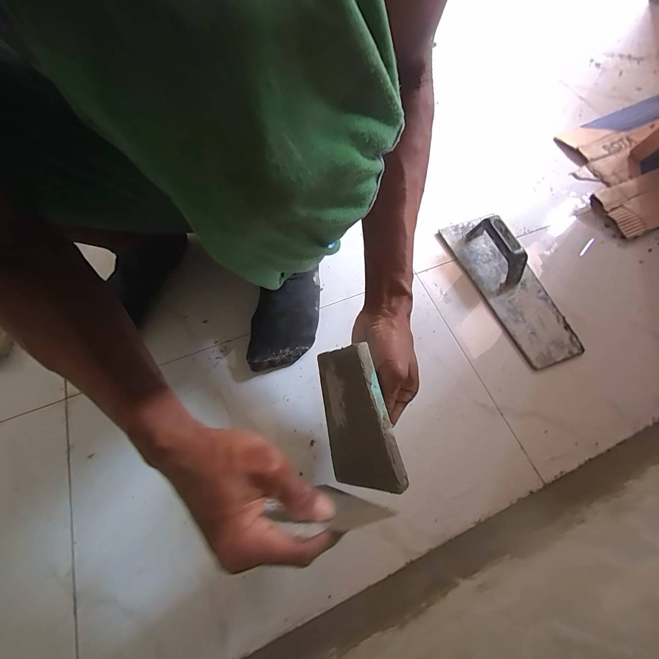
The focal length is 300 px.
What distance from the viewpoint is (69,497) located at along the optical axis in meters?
0.410

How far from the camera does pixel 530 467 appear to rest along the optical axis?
42.4cm

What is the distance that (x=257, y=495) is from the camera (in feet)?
0.729

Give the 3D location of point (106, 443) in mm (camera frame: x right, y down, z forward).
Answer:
(-326, 168, 441)

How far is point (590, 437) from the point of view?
0.439 metres

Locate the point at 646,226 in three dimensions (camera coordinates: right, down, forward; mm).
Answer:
(591, -190, 573)

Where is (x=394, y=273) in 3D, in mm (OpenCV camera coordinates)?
(74, -63, 344)

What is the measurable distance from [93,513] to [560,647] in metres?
0.510

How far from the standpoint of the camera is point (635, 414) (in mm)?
452

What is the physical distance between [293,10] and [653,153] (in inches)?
38.92

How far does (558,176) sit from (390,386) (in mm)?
660

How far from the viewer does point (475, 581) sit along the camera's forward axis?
0.280 metres

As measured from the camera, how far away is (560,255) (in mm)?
609

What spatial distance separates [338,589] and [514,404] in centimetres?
34.5

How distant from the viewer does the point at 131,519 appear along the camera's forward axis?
0.394 meters

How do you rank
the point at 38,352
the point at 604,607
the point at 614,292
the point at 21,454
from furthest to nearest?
the point at 614,292 > the point at 21,454 > the point at 38,352 > the point at 604,607

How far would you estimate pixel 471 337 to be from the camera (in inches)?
19.61

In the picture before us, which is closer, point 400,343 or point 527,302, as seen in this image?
point 400,343

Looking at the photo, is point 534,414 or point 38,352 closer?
point 38,352

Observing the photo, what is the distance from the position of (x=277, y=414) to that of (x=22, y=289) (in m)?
0.313

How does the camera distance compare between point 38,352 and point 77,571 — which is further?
point 77,571

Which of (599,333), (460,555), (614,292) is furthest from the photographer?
(614,292)

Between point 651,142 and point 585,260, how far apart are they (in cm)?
36.5
